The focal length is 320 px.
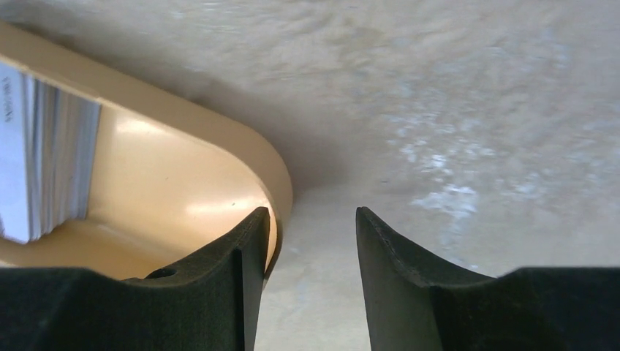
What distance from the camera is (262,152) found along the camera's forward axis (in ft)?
0.482

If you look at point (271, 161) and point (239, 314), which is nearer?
point (239, 314)

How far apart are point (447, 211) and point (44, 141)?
0.193 metres

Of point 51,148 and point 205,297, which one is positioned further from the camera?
point 51,148

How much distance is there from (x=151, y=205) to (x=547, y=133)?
0.665 ft

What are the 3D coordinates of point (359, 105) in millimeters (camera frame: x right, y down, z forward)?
(20, -35, 147)

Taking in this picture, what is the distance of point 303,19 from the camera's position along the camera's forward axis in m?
0.135

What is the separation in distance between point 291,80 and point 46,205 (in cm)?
13.4

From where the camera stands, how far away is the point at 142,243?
0.184m

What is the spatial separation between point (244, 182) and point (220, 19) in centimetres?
7.7

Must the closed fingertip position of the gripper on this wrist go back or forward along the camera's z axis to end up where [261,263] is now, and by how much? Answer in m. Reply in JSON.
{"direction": "back", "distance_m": 0.026}

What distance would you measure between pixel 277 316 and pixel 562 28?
21.0 cm

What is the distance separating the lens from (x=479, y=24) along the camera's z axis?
130 mm

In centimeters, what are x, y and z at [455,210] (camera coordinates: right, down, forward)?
(7.2, 1.6, 16.4)

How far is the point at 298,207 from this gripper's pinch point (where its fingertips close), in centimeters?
2.3

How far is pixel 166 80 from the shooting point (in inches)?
5.94

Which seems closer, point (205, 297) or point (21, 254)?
point (205, 297)

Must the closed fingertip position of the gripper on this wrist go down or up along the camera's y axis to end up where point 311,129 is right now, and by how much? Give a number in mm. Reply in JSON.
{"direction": "up", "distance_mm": 40}

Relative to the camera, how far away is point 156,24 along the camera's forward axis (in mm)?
142

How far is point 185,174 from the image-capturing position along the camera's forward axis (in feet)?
0.545

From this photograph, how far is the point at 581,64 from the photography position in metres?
0.132

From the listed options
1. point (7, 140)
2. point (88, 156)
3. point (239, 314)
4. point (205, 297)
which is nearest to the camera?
point (205, 297)

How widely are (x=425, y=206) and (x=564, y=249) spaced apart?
0.079 meters

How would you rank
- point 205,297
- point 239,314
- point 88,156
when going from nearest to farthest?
1. point 205,297
2. point 239,314
3. point 88,156

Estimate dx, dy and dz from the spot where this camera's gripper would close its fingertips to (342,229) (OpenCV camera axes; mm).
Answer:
(16, 12, 24)

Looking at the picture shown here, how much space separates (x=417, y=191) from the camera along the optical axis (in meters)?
0.161

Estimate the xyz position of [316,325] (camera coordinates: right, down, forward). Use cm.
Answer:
(0.1, 9.3, 20.4)
